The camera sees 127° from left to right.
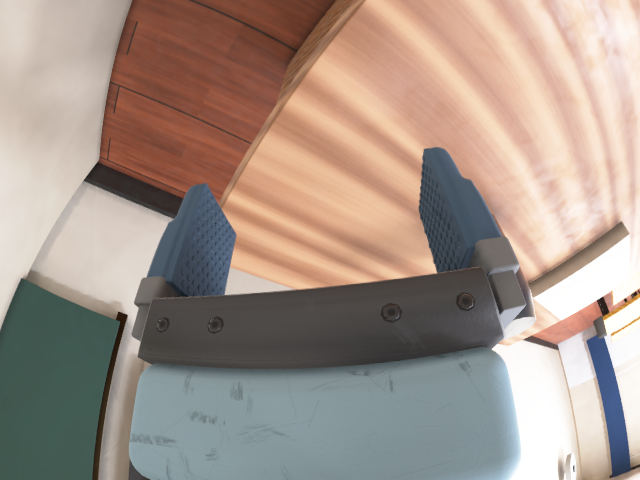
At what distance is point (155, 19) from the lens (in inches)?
25.76

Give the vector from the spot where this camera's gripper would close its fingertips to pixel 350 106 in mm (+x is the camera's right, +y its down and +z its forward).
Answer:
(24, -80, 71)

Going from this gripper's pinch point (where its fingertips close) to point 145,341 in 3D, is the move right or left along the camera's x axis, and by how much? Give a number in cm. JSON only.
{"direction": "left", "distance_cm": 4.8}

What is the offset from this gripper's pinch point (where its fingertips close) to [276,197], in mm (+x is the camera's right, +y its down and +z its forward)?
(-41, -20, 143)

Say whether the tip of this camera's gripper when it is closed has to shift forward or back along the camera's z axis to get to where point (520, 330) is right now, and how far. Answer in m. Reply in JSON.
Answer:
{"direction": "forward", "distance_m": 0.105}

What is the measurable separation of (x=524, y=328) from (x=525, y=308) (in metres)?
0.041

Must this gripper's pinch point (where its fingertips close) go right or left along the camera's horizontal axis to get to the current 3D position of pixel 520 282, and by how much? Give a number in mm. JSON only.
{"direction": "right", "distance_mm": 191}

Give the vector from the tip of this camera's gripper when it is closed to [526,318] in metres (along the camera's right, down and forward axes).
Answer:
(0.189, 0.092, 0.079)

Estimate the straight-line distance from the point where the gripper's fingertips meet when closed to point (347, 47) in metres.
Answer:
0.117

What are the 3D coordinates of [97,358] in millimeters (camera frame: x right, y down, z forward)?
(-727, 387, 686)

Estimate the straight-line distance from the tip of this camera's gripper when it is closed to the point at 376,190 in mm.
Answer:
150

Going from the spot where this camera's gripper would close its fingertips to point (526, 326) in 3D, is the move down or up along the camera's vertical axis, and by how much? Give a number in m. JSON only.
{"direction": "down", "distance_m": 0.107}

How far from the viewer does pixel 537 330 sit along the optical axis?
2.220 feet

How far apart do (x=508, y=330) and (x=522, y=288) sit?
0.144 feet

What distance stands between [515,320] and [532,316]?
22 millimetres

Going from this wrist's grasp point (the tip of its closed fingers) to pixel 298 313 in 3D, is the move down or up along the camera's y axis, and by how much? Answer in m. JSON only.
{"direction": "down", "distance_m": 0.038}

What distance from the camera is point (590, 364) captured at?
3.565 metres

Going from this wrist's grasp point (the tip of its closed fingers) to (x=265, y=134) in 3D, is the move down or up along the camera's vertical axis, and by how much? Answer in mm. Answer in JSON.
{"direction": "up", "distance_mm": 65}

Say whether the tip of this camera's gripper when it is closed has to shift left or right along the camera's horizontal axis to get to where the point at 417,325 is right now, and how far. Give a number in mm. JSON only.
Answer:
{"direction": "right", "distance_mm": 23}

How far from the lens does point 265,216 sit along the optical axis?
293 millimetres
